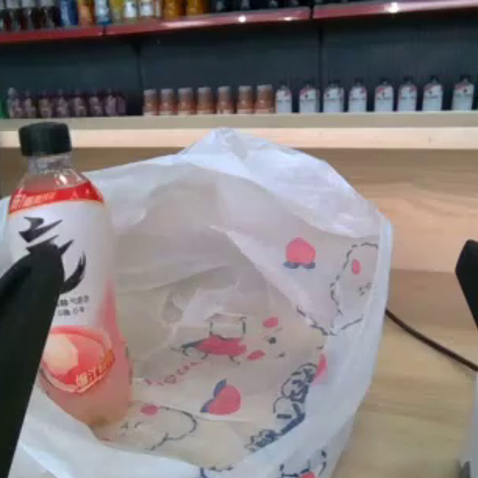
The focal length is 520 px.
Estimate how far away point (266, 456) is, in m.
0.283
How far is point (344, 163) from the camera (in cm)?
55.9
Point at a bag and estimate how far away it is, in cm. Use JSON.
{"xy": [253, 241], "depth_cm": 42.3}
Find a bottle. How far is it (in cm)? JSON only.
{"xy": [60, 216], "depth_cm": 30.0}
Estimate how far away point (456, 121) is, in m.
0.475
